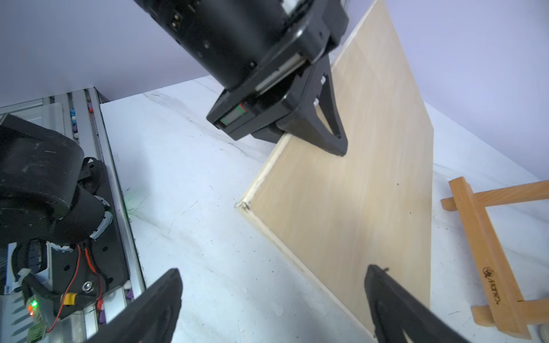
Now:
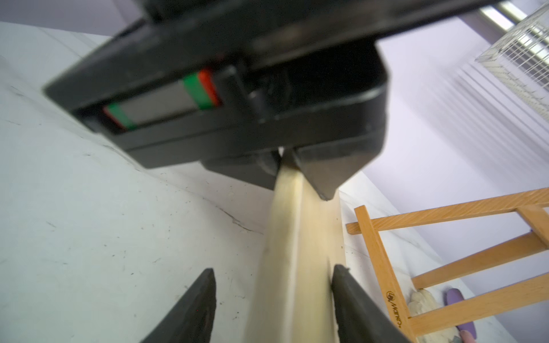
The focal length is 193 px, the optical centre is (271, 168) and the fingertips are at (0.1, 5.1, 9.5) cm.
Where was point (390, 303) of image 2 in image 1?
[487, 279]
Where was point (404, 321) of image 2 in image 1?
[504, 299]
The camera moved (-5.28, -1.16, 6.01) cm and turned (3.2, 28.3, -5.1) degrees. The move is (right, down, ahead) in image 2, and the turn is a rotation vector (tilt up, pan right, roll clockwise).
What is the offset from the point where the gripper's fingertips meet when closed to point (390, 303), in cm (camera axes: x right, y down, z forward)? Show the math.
In image 1: (487, 279)
Lens distortion: small
Corrected for the turn = (487, 279) rotated by (-3.2, -28.3, 5.1) degrees = (337, 269)
Parallax in x = 337 - 390 = -53 px
Pixels from centre = 337 - 271 = 66 px
Depth = (focal length · move right - pixels from centre · move ahead) / parallax = (193 · (-5.28) - 66 · 6.01) / (-53) = (-1019.04 - 396.66) / (-53) = -1415.7 / (-53) = 26.7 cm
Right of the camera ≈ 16.5 cm
Down from the camera ≈ 17.5 cm
From the fingertips = (right, down, depth) - fingertips = (16.5, 17.5, 26.7) - (0.1, 5.1, 9.5) = (16.4, 12.4, 17.2) cm
If I closed now, would that point be between the fingertips? no
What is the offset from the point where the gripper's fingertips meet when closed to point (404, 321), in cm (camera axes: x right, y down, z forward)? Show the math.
In image 1: (504, 299)
Lens distortion: small
Corrected for the turn = (504, 299) rotated by (-3.2, -28.3, 5.1) degrees = (345, 282)
Parallax in x = 345 - 404 = -59 px
Pixels from centre = 345 - 271 = 74 px
Depth = (focal length · move right - pixels from centre · move ahead) / parallax = (193 · (-5.28) - 74 · 6.01) / (-59) = (-1019.04 - 444.74) / (-59) = -1463.78 / (-59) = 24.8 cm
Right of the camera ≈ 17.3 cm
Down from the camera ≈ 18.5 cm
From the fingertips = (right, down, depth) - fingertips = (17.3, 18.5, 24.8) - (0.1, 5.1, 9.5) = (17.2, 13.4, 15.3) cm
If I closed now, would that point be between the fingertips? no
